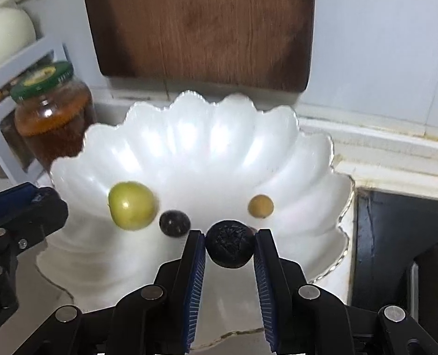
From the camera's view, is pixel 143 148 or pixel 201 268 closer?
pixel 201 268

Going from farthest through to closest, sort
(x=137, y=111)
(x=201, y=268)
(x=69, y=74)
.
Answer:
(x=137, y=111)
(x=69, y=74)
(x=201, y=268)

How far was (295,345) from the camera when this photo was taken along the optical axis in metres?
0.068

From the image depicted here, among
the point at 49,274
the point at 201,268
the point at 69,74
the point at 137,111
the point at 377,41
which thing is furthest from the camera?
the point at 137,111

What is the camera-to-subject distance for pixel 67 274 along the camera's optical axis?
199 millimetres

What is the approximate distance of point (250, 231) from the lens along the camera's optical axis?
0.124 metres

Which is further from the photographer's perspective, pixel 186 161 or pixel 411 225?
pixel 186 161

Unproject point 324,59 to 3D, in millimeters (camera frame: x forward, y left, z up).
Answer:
(274, -112, 126)

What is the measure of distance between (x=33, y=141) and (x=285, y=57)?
0.287 metres

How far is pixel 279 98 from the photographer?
32.6cm

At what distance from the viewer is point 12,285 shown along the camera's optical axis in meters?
0.081

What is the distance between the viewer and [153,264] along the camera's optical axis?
24.9cm

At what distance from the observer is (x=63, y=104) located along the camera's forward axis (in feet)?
0.894

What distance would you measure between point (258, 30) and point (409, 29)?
15.8cm

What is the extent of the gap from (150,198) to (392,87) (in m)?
0.282

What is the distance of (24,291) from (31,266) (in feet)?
0.106

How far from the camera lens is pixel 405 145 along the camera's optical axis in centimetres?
29.0

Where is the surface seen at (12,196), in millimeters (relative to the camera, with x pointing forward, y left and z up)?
(132, 117, -12)

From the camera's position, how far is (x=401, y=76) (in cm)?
25.1

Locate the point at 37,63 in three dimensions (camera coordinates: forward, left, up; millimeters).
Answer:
(320, 258, 154)

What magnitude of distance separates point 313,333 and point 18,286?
0.311m

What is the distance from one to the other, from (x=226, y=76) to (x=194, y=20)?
2.75 inches
